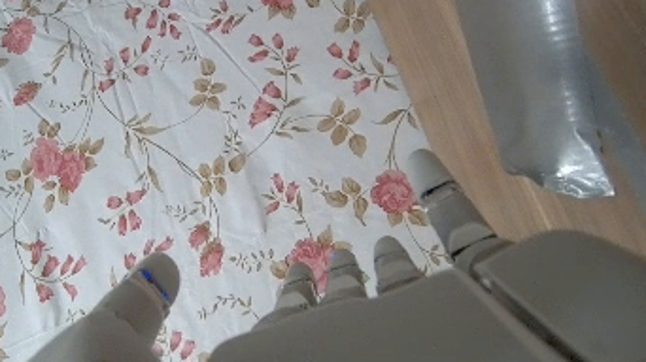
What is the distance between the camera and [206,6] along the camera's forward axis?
557 millimetres

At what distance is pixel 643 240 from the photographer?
22.5 cm

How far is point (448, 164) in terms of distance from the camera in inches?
17.79

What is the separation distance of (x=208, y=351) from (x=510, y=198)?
12.88 inches

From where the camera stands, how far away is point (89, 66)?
1.816 ft

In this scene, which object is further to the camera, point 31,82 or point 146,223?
point 31,82

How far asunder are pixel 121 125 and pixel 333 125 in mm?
280

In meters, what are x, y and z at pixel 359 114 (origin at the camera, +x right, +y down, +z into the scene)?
(0.037, -0.070, 0.504)

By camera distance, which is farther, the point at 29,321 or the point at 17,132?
the point at 17,132

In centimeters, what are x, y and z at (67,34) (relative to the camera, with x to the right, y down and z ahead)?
(-38.3, -20.3, 57.0)

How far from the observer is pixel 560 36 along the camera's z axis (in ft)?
0.70

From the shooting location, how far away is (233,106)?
1.705 feet

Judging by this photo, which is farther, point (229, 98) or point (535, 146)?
point (229, 98)

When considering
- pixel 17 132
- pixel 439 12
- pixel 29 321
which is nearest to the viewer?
pixel 439 12

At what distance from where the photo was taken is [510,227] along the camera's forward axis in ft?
1.19

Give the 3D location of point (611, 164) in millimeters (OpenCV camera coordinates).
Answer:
(127, -6, 226)

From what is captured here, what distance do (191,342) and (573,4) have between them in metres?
0.43

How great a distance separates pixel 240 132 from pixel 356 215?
16.6 cm

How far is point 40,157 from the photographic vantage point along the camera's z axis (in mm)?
524

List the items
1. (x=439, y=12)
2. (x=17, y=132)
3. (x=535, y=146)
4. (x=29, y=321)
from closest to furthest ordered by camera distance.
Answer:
(x=535, y=146), (x=439, y=12), (x=29, y=321), (x=17, y=132)

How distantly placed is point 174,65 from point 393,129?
0.29 meters

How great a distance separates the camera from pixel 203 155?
50.8 cm

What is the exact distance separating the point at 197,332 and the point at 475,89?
35.4 cm
